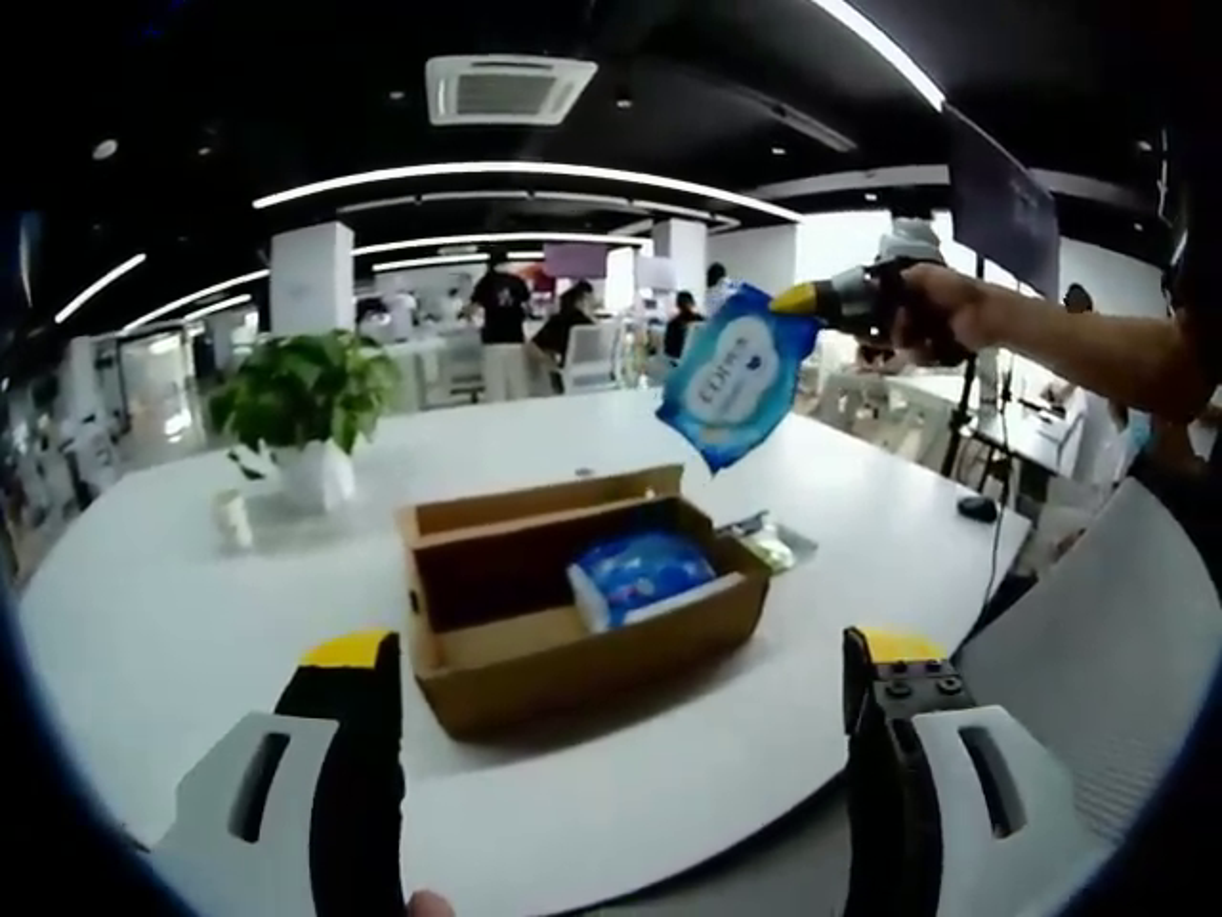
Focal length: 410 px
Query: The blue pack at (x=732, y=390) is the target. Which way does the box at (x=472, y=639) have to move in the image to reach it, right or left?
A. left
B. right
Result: B
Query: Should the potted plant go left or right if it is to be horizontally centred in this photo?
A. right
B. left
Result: A
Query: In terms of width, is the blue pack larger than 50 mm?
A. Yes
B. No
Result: A
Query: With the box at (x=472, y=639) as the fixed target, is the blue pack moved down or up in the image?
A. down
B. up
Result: A
